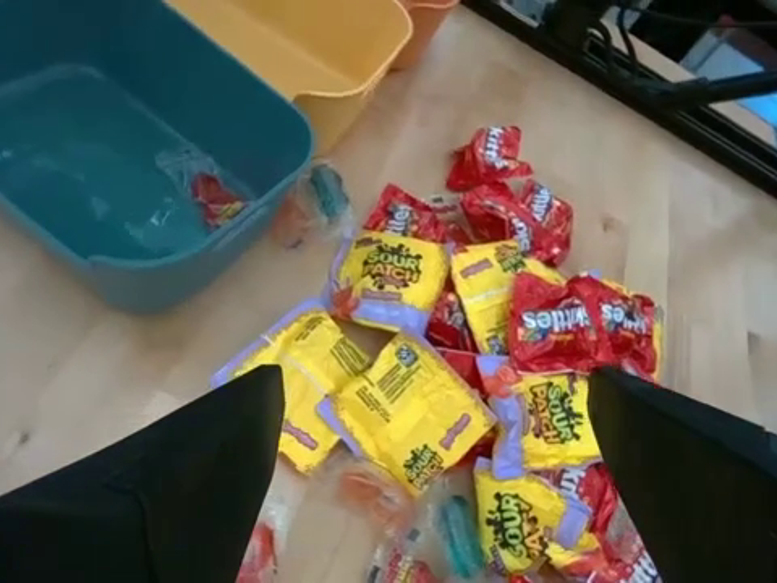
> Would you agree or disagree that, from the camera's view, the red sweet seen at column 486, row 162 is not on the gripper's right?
disagree
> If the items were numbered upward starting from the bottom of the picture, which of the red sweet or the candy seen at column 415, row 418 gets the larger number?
the red sweet
